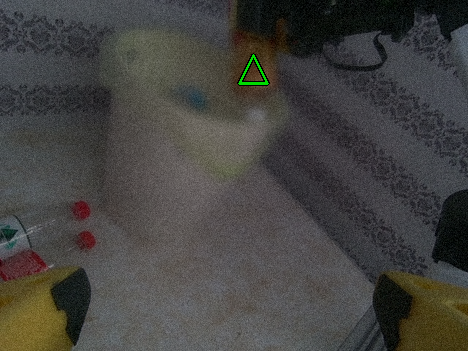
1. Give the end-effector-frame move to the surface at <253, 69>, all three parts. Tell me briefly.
To get to the surface at <253, 69>: 2.9 cm right, 3.3 cm up and 33.9 cm forward.
